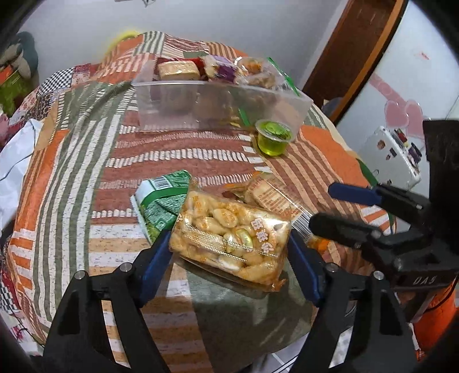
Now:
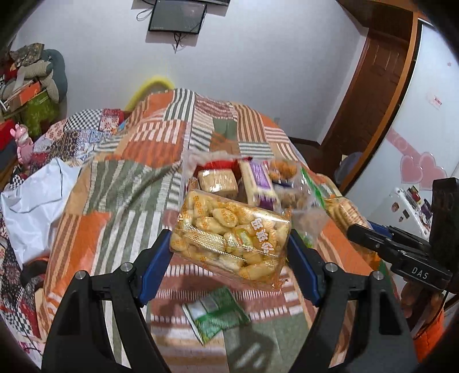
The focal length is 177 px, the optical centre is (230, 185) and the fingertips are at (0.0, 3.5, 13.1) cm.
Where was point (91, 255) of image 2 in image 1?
[49, 170]
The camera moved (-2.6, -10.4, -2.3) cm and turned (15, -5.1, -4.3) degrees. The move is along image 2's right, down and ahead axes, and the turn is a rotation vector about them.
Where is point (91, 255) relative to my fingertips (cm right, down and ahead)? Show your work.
Match in image 1: (49, 170)
Lens distortion: too large to triangulate
Depth by eye ~ 19.4 cm
Right of the camera ~ -21.6 cm
Down from the camera ~ 10.9 cm
Offset = (right, down, depth) - fingertips = (-21.6, 10.9, 19.4) - (0.0, 3.5, 13.1) = (-21.6, 7.4, 6.3) cm
Between the fingers? no
